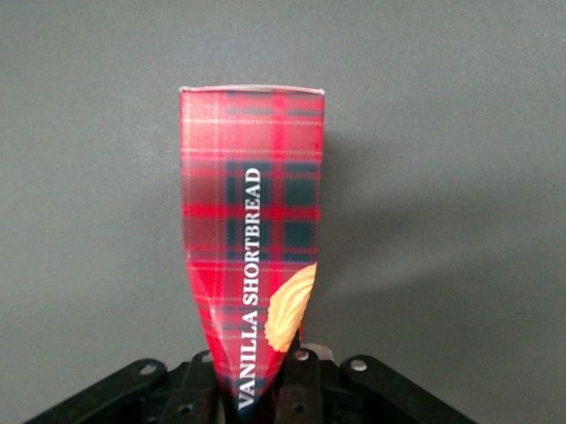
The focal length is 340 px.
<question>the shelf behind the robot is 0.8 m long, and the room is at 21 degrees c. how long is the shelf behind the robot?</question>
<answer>the shelf behind the robot is 0.8 m long.</answer>
<question>How far is the red cookie box seen at column 252, row 239 from where the picture was taken (cm)? Answer in JSON.</question>
<answer>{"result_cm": 9.4}</answer>
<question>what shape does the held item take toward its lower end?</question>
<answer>it tapers to a narrow end</answer>
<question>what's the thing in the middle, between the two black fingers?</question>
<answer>a box of vanilla shortbread</answer>
<question>Need depth of point column 173, row 233 from the camera. [cm] Answer in JSON.</question>
<answer>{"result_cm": 20.4}</answer>
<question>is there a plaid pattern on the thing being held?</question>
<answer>yes, there is</answer>
